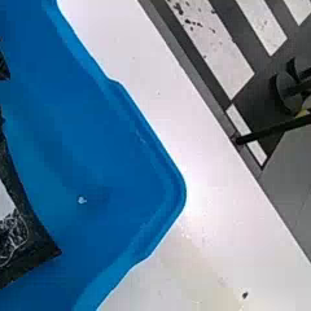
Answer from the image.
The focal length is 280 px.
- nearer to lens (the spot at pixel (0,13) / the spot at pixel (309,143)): the spot at pixel (0,13)
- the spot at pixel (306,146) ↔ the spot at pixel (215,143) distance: 2.112 m
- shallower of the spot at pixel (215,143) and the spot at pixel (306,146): the spot at pixel (215,143)
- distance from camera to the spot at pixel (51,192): 0.246 m
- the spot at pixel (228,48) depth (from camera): 1.946 m
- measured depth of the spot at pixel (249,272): 0.387 m
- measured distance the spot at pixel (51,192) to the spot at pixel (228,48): 1.940 m
